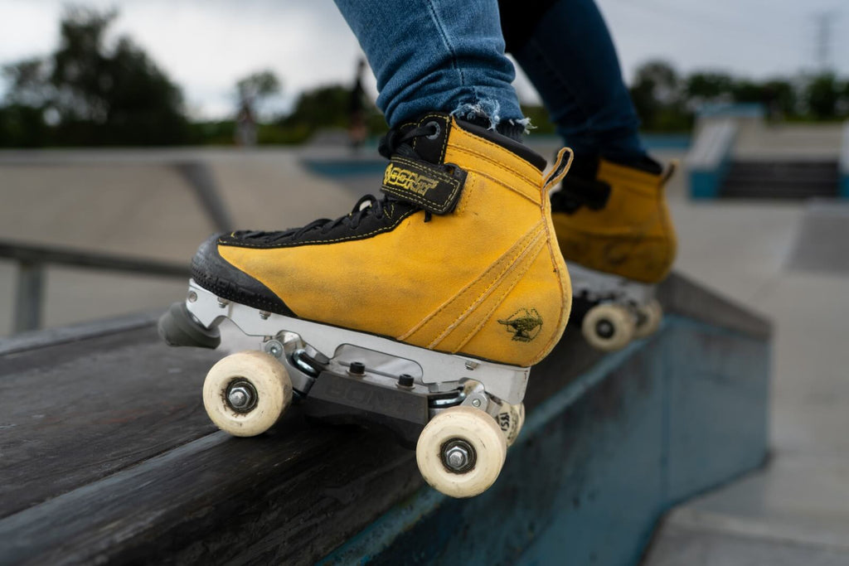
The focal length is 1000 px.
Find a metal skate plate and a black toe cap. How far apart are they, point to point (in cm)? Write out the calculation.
Metal skate plate: at (337, 339), depth ≈ 67.2 cm
Black toe cap: at (232, 280), depth ≈ 66.9 cm
Difference across the image ≈ 8.0 cm
Depth difference = 67.2 - 66.9 = 0.3 cm
Straight-line distance = sqrt(difference across the image^2 + depth difference^2) = sqrt(8.0^2 + 0.3^2) = 8.0 cm
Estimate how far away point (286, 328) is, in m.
0.674
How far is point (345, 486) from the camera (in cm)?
62.5
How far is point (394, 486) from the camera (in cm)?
67.5
